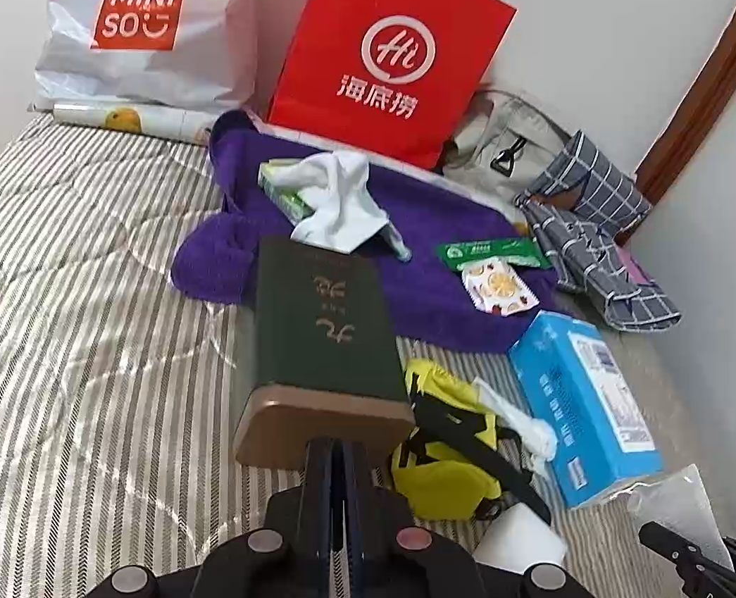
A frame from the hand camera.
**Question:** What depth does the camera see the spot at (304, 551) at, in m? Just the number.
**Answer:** 0.066

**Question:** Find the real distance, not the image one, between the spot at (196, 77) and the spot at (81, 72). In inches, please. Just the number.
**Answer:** 5.0

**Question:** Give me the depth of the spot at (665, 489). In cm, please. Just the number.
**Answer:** 23.5

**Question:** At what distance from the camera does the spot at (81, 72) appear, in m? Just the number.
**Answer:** 0.329

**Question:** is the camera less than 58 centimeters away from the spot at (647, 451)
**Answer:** Yes

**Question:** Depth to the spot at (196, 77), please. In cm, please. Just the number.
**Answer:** 37.9

